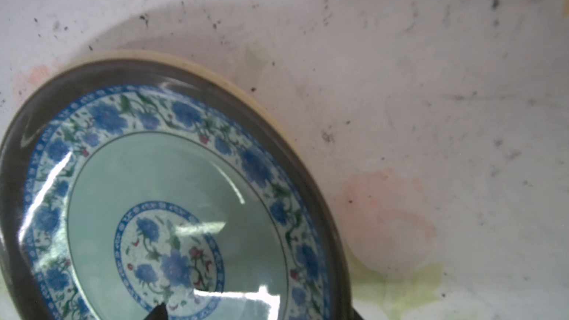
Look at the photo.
(1) How far does the camera sit from the blue patterned plate at (172, 210)? Give it in mm. Reply in plain English.
Solution: From the lens, the blue patterned plate at (172, 210) is about 100mm away.
(2) Which way is the blue patterned plate at (172, 210) from the gripper, left or right? Reply in plain English.
Solution: Compared with the jaws, the blue patterned plate at (172, 210) is off to the left.
(3) From the wrist camera's point of view, how high or low is the blue patterned plate at (172, 210) relative to the gripper's aim? Give it in mm. Reply in plain English.
Solution: The up/down offset of the blue patterned plate at (172, 210) from the tool axis, in the gripper frame, is 31mm up.
